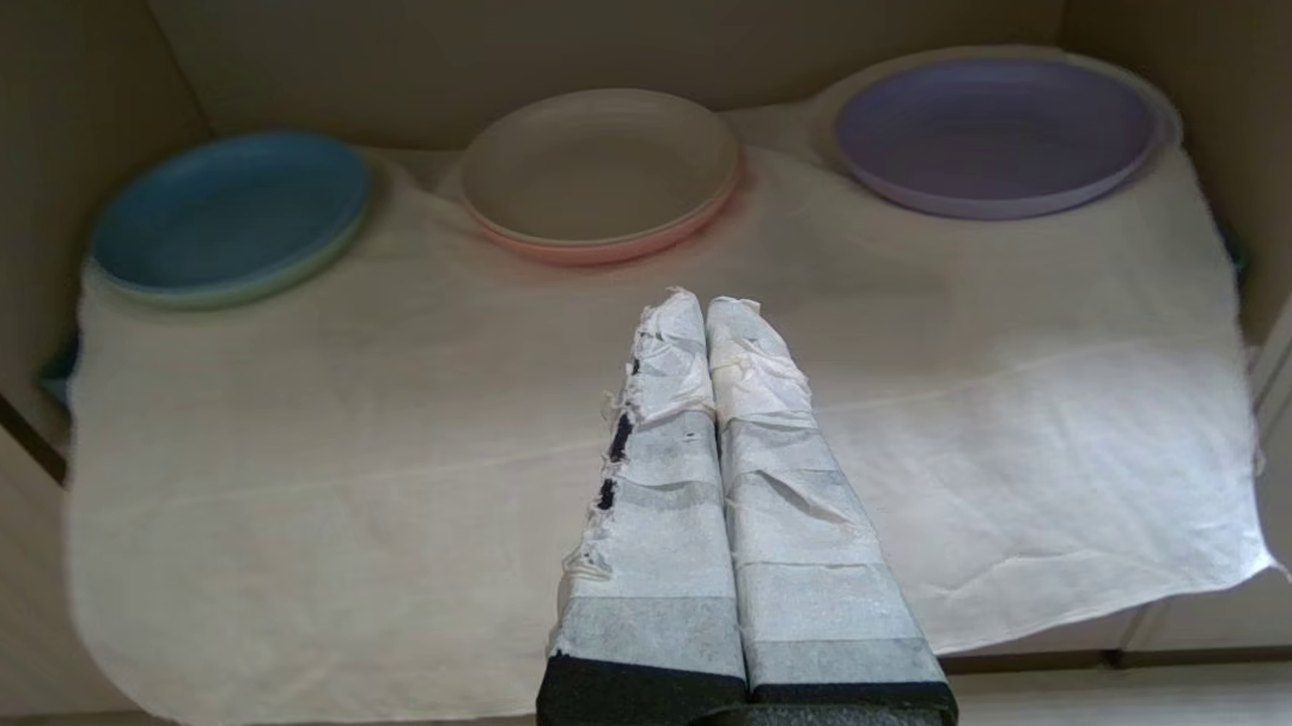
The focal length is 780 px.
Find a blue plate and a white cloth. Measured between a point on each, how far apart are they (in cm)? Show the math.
Blue plate: pixel (236, 219), depth ~ 60.0 cm
White cloth: pixel (342, 434), depth ~ 47.5 cm
Gap across the image ~ 20.6 cm
Depth gap = 60.0 - 47.5 = 12.5 cm
Total distance = sqrt(gap across the image**2 + depth gap**2) = sqrt(20.6**2 + 12.5**2) = 24.1 cm
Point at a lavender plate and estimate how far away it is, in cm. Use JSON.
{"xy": [980, 138], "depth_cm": 54.6}
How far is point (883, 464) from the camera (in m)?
0.457
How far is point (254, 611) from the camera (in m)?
0.464
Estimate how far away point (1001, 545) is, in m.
0.462
